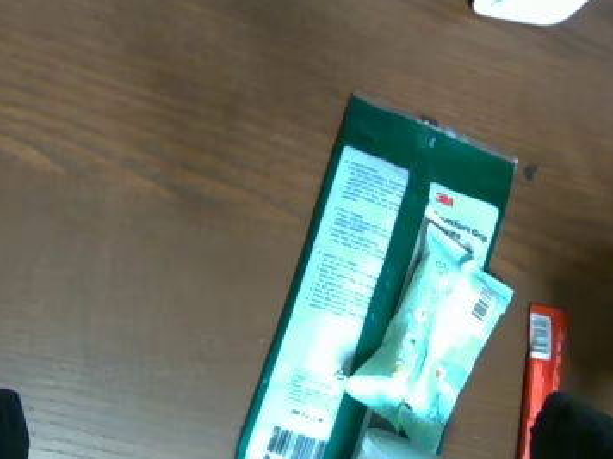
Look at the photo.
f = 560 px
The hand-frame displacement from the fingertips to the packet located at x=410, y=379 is 8.6 centimetres to the right, 17.0 centimetres down and 20.3 centimetres forward.
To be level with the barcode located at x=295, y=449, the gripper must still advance 18.8 centimetres.
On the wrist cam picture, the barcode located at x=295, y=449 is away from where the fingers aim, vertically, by 21.6 centimetres down.
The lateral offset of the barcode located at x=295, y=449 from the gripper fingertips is 1.4 centimetres to the right.
